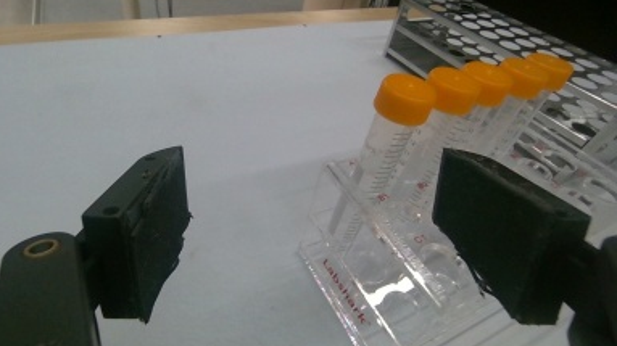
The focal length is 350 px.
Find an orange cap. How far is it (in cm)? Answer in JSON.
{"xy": [405, 98], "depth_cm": 12.4}
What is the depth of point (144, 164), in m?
0.083
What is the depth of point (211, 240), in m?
0.211
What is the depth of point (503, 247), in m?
0.076
